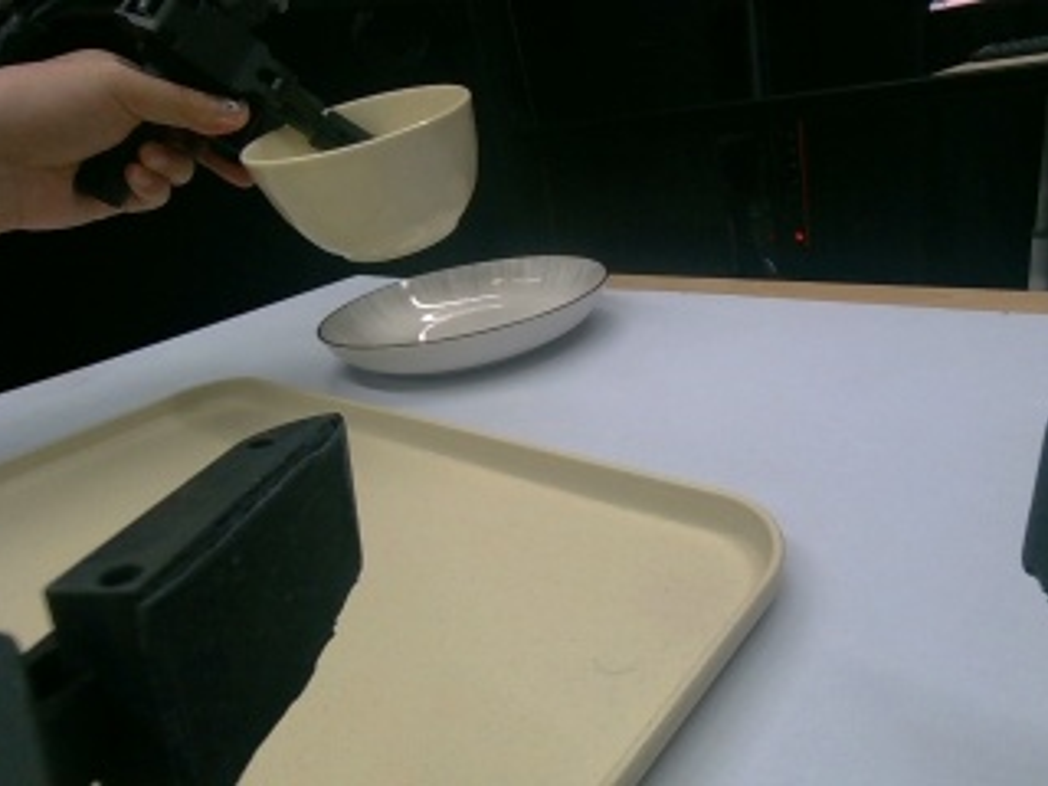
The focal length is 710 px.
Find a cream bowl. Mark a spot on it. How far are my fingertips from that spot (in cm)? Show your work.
Where the fingertips would meet: pixel (680, 434), depth ~ 11.2 cm
Cream bowl: pixel (371, 198), depth ~ 35.9 cm
Forward = object depth - fingertip depth = 35.9 - 11.2 = 24.7 cm
Right of the fingertips ~ -13.6 cm
Down from the fingertips ~ -10.5 cm
Straight-line distance = sqrt(forward**2 + right**2 + down**2) = sqrt(24.7**2 + (-13.6)**2 + (-10.5)**2) = 30.1 cm
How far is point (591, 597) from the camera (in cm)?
20.8
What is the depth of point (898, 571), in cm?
20.2
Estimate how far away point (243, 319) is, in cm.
60.7
